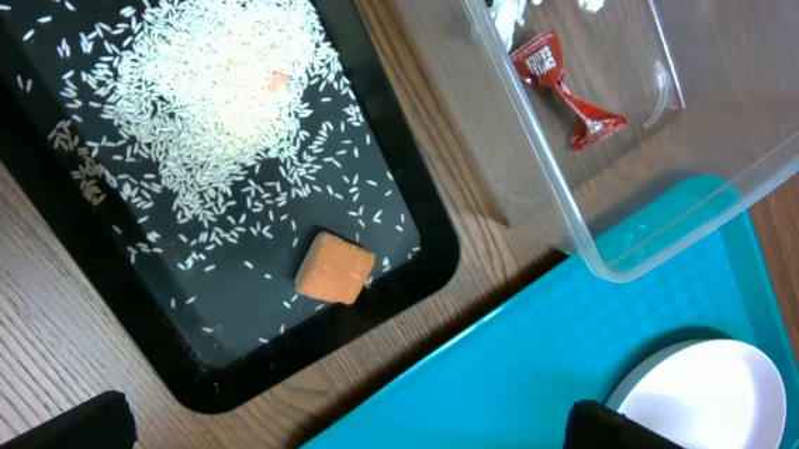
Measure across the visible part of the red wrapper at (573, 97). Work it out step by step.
True span ≈ 8.0 cm
Edge pixels: (532, 40), (603, 139)
Apparent span = √((603 - 532)² + (139 - 40)²) = 122 px
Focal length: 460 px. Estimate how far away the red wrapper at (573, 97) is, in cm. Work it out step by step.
Distance = focal length × true span / apparent span = 460 × 8.0 / 122 = 30.2 cm
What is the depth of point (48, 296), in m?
0.266
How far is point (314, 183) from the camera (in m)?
0.282
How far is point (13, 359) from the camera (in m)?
0.269
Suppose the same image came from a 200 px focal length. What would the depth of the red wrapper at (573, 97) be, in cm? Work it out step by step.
Distance = focal length × true span / apparent span = 200 × 8.0 / 122 = 13.1 cm
